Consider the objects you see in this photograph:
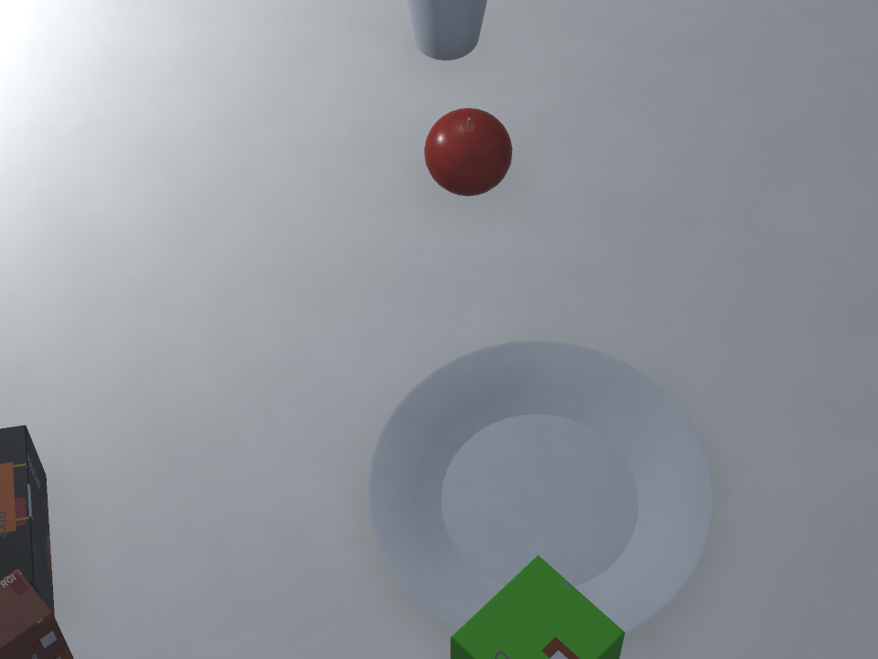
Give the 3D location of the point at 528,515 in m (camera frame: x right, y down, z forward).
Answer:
(0.065, 0.136, 1.325)

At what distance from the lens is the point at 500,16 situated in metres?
1.584

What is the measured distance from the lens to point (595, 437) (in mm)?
1359

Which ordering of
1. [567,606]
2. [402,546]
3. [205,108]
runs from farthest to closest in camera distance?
[205,108] → [402,546] → [567,606]

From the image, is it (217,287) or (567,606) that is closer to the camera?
(567,606)

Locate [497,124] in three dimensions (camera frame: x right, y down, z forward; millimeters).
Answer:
(46, -164, 1449)

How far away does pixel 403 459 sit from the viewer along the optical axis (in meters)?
1.337

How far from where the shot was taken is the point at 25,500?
1250 millimetres

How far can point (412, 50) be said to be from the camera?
5.131 ft

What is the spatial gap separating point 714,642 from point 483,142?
43.1cm

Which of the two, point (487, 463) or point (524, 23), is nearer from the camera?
point (487, 463)

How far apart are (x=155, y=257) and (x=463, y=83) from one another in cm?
30.5

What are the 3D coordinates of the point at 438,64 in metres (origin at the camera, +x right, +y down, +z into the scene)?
(0.000, -0.227, 1.556)

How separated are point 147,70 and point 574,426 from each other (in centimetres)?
49.7

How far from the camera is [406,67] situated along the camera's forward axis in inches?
61.20

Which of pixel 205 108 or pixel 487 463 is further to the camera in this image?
pixel 205 108

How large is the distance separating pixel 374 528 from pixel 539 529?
0.396ft

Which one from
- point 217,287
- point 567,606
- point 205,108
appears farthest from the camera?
point 205,108

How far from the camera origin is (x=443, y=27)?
151.4 cm

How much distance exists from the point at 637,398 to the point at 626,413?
1.4cm

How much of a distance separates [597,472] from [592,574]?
8.2 centimetres

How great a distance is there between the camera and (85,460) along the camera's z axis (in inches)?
53.33

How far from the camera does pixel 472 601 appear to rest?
1280 millimetres
